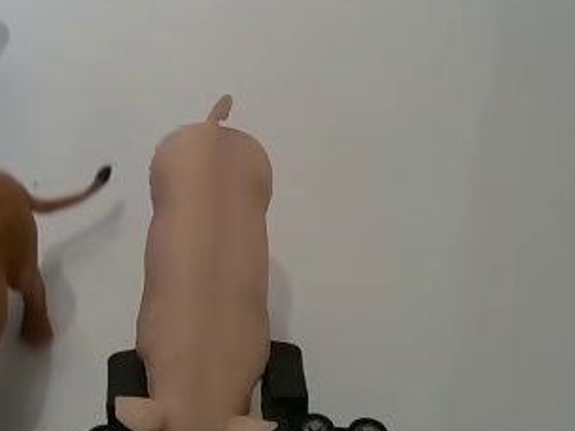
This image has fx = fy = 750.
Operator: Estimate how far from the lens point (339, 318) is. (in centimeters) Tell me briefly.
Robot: The camera sees point (339, 318) at a depth of 23.2 cm.
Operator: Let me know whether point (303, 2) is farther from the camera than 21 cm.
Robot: yes
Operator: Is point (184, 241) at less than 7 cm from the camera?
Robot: no
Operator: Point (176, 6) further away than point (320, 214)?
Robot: yes
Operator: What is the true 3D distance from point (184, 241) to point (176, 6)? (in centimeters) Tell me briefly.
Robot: In the real scene, point (184, 241) and point (176, 6) are separated by 17.5 cm, point to point.
